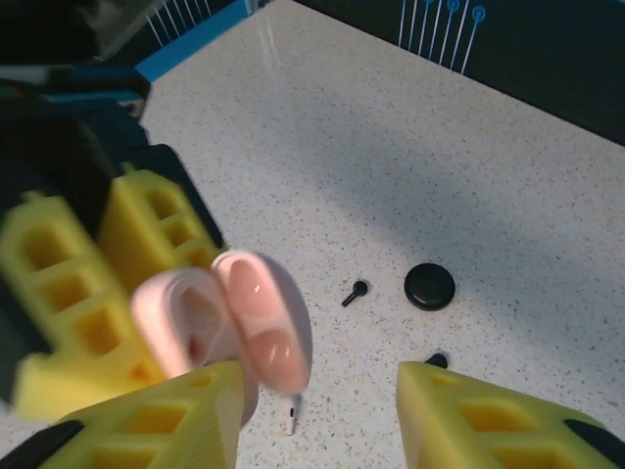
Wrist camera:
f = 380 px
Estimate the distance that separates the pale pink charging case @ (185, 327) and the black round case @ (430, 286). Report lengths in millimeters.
Approx. 315 millimeters
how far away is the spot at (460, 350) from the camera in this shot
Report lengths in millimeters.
Approx. 358 millimeters
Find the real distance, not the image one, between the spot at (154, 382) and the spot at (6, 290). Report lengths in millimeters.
Approx. 39 millimeters
